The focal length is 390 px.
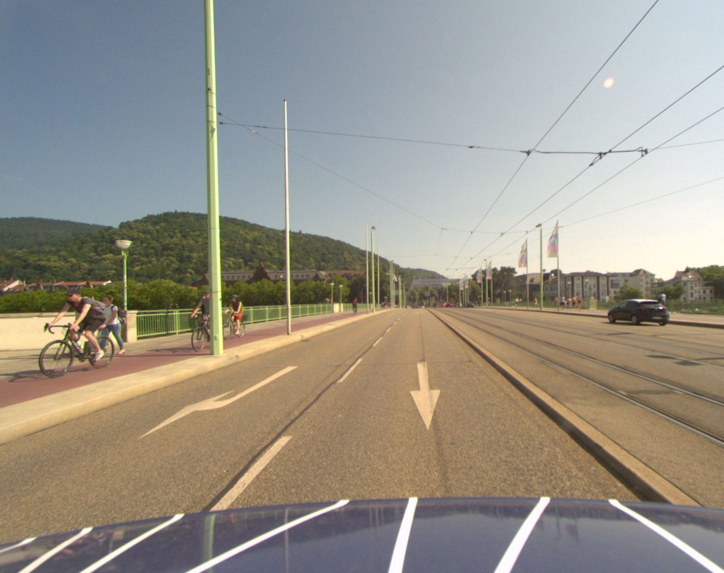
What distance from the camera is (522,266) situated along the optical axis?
52.4 meters

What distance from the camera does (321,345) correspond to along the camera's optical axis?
15444 millimetres

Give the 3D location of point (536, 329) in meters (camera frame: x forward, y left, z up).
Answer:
(17.32, -8.26, -2.00)

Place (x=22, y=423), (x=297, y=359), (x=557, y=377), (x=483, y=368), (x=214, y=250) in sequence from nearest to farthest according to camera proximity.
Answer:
(x=22, y=423), (x=557, y=377), (x=483, y=368), (x=214, y=250), (x=297, y=359)

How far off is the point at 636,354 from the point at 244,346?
11.9m

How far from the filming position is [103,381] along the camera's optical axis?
27.6 feet

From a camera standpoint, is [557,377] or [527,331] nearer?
[557,377]

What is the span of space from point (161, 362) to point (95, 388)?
297cm

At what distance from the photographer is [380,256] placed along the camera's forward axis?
2184 inches

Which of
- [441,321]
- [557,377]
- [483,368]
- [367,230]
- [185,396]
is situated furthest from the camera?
[367,230]

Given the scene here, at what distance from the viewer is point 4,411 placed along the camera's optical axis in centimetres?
639

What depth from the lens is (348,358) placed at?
37.7ft

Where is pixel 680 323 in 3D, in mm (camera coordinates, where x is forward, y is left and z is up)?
(19564, -17928, -2044)

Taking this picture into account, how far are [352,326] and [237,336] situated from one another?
1066 centimetres

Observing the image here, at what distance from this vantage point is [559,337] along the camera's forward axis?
13487mm

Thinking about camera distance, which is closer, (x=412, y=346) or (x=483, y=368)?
(x=483, y=368)

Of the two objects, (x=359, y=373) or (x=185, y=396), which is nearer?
(x=185, y=396)

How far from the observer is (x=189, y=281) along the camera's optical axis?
10.9 m

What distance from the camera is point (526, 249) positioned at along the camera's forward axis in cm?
5231

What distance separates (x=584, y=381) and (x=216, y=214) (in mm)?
9847

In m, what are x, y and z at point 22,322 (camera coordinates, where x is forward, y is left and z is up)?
(12.59, 9.54, -1.06)

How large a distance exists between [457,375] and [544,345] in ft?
17.2

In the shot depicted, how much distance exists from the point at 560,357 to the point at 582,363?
92 centimetres
